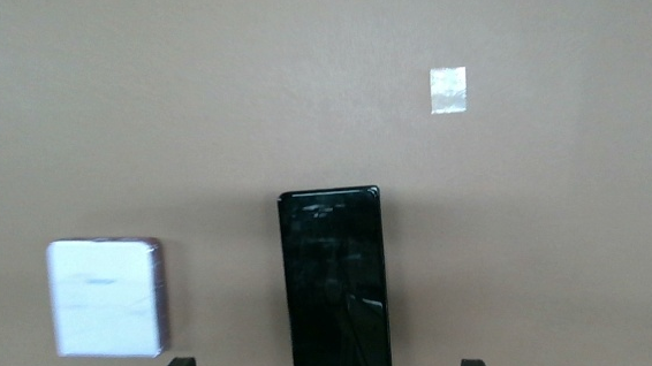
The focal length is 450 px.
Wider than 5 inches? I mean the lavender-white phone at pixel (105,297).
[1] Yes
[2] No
2

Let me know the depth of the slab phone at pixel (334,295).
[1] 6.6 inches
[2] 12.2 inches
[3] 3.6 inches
2

